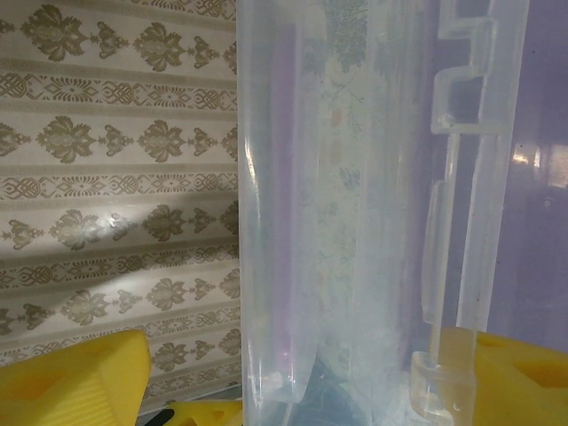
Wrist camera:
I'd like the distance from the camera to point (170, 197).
Its depth is about 59.6 cm.

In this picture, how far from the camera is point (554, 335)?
20.7 cm from the camera.

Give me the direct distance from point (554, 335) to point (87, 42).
The distance is about 60.6 cm.

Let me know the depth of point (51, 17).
Approximately 45.4 cm.

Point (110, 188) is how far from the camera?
Roughly 54.8 cm.

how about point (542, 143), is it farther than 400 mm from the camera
no

